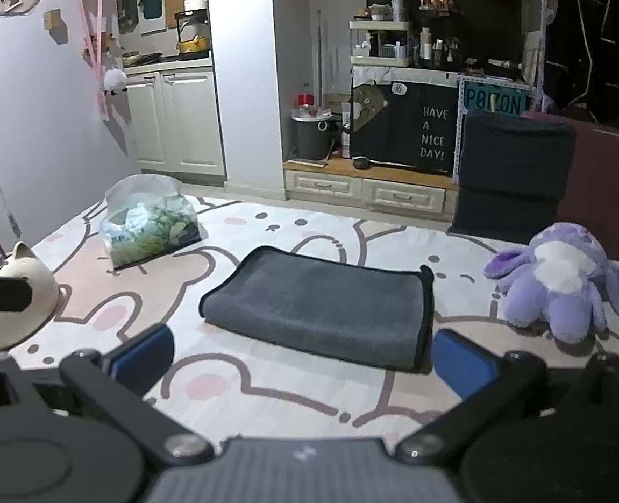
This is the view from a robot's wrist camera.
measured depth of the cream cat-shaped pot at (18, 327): 0.5 m
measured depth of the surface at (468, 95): 1.9 m
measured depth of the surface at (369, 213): 2.4 m
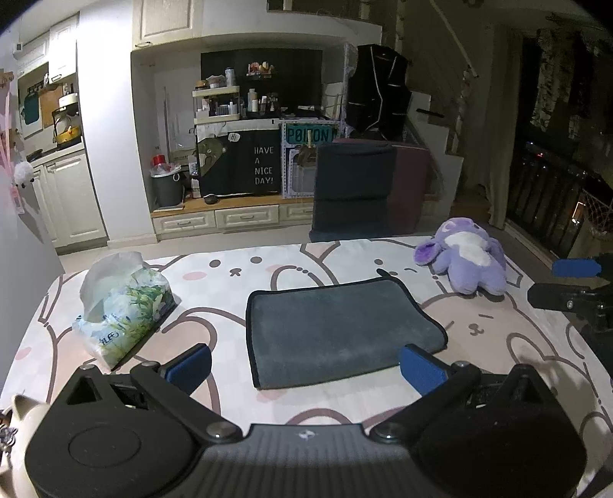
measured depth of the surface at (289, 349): 0.4 m
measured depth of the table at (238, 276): 0.6 m
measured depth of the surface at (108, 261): 0.4 m
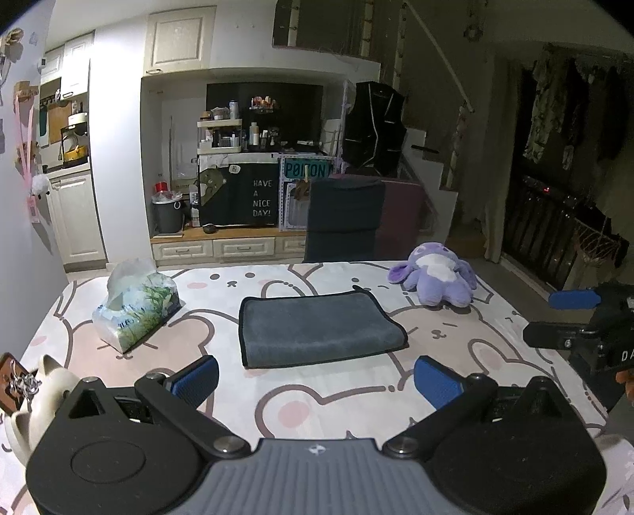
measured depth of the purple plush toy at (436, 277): 0.7 m
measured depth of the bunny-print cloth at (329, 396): 0.4 m
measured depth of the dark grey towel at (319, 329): 0.6 m
